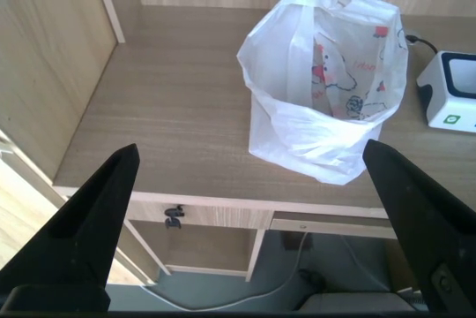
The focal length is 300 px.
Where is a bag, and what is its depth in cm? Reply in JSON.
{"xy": [322, 56], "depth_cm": 50.6}
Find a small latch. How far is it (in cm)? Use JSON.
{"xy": [174, 212], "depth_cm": 42.3}
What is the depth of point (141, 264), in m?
0.802
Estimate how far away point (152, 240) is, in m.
0.750
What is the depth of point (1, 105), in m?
0.310
